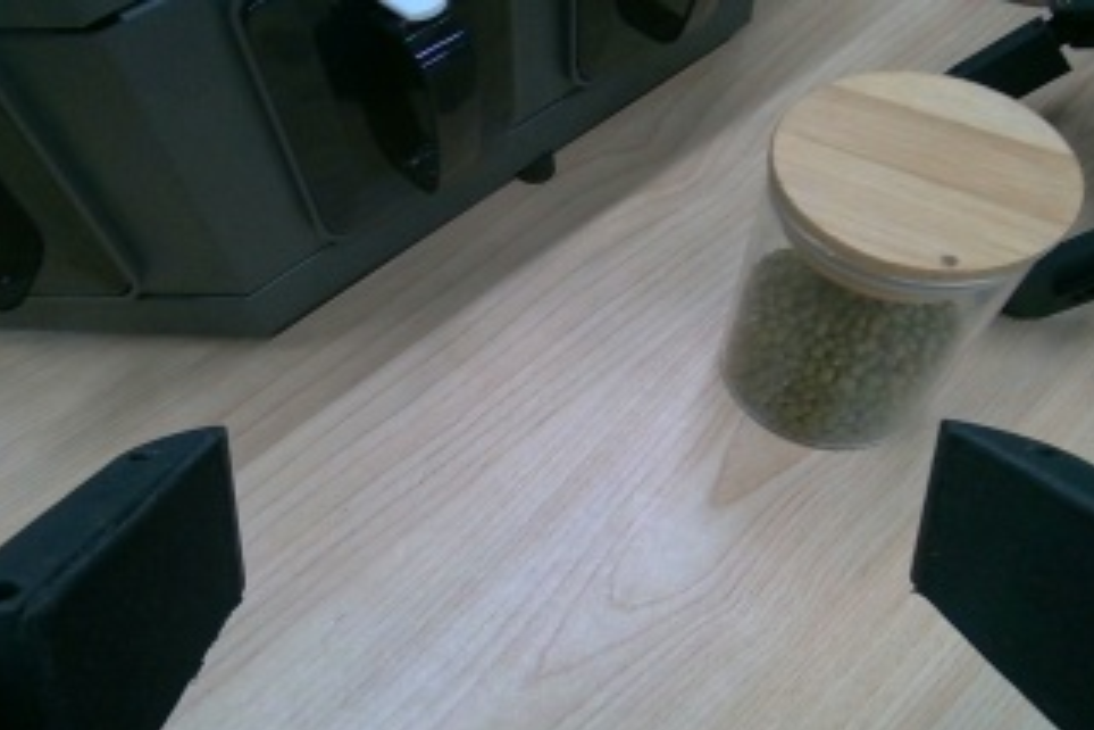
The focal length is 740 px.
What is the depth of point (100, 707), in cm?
6.5
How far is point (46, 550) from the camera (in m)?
0.06
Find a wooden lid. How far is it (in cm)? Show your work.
Position in the image: (925, 172)
Opposite edges: (771, 177), (1082, 177)
Span in the image = 1082 - 771 = 311 px
Real span: about 6.7 cm
Depth = focal length * real span / span in the image = 740 * 6.7 / 311 = 15.9 cm
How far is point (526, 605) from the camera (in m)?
0.20
